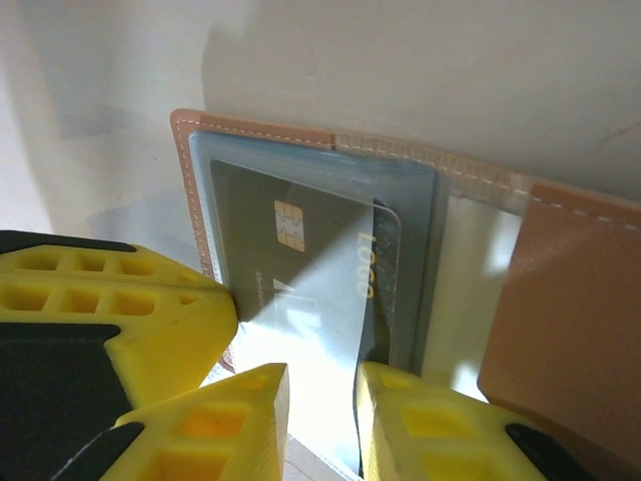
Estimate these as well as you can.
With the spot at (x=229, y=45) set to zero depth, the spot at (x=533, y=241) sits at -1.4 inches.
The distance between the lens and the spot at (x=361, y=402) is 3.4 inches.
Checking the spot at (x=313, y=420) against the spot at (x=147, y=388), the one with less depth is the spot at (x=147, y=388).
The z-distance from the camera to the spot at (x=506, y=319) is 2.8 inches.
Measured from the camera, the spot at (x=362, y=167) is 3.1 inches away.
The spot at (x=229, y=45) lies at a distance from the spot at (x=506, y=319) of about 3.5 inches.
